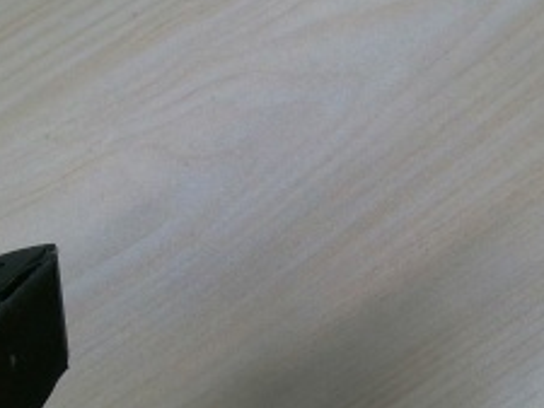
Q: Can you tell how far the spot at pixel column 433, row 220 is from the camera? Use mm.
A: About 146 millimetres.
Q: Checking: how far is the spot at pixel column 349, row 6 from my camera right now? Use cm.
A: Depth: 16.6 centimetres.
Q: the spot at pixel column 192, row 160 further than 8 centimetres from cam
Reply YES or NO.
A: YES
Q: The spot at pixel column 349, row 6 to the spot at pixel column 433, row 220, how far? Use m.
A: Estimated: 0.072 metres.
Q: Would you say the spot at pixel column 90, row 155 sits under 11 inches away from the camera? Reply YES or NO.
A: YES
